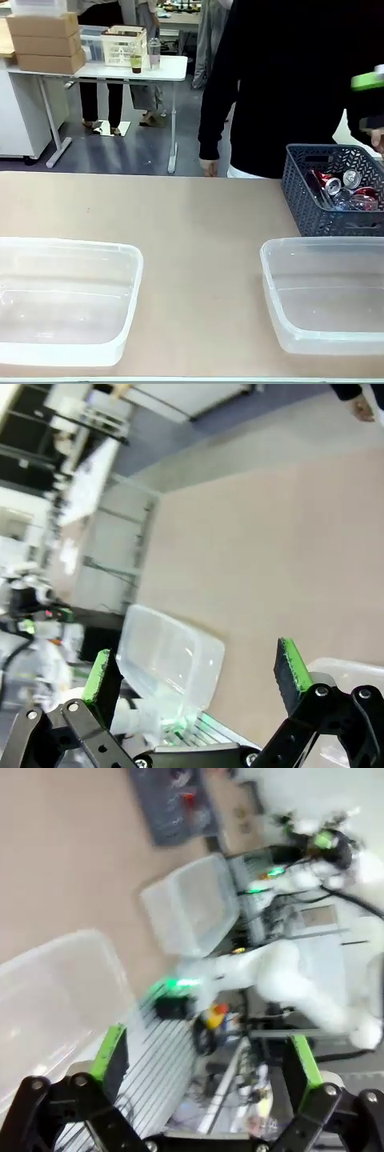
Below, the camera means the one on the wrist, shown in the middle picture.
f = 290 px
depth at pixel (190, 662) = 70.7cm
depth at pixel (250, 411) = 191.1cm
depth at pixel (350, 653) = 40.9cm
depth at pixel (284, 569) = 55.1cm
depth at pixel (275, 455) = 164.9cm
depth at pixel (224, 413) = 218.5cm
